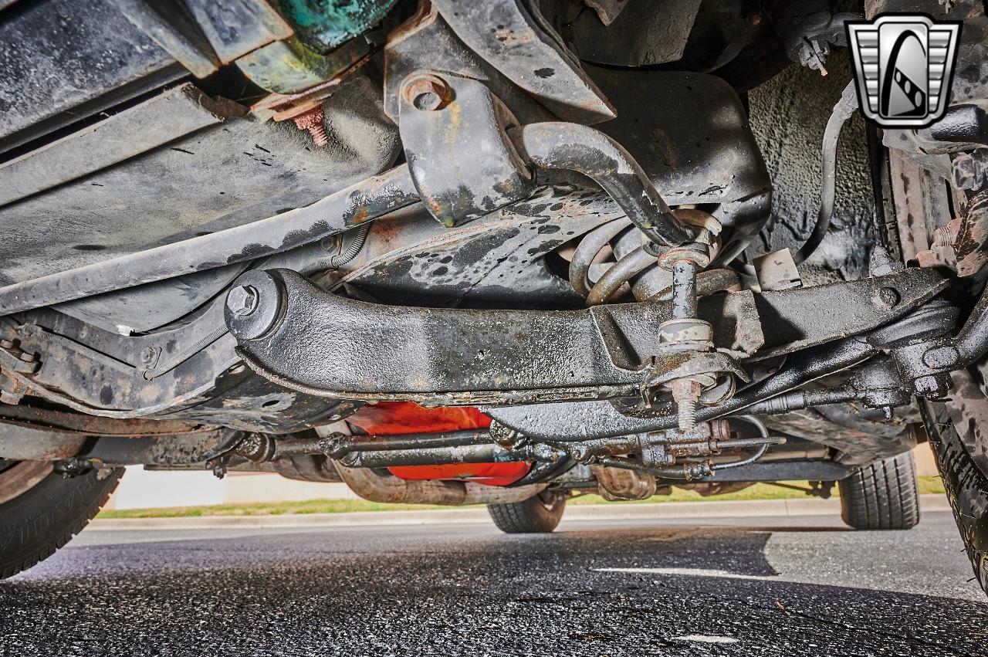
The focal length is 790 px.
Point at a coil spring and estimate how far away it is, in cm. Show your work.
Pixel: (631, 271)
Edges: (571, 261), (739, 289)
Apparent size = √((739 - 571)² + (289 - 261)²) = 170 px
Physical size ≈ 15.2 cm
Distance = focal length × physical size / apparent size = 790 × 15.2 / 170 = 70.6 cm
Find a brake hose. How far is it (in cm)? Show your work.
Pixel: (828, 171)
Edges: (804, 260), (852, 80)
Apparent size = √((852 - 804)² + (260 - 80)²) = 186 px
Physical size ≈ 16.4 cm
Distance = focal length × physical size / apparent size = 790 × 16.4 / 186 = 69.7 cm
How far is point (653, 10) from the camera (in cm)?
61.2
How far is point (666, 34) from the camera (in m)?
0.616
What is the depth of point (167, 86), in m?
0.479
